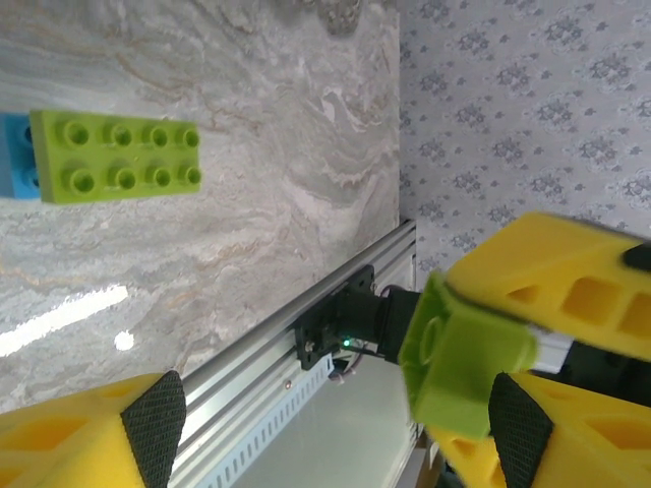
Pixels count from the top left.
1. To look directly at the long brick at pixel (114, 155), should a person sharing the camera's viewpoint turn right or left?
left
2. To place a caption next to the blue brick at pixel (14, 155) outside the gap between the blue brick at pixel (14, 155) and the gripper, should it sit to the left or right of the blue brick at pixel (14, 155)?
left
3. Counting sideways only, which of the long brick at pixel (114, 155) or the blue brick at pixel (14, 155) sits farther from the left side of the frame?
the long brick
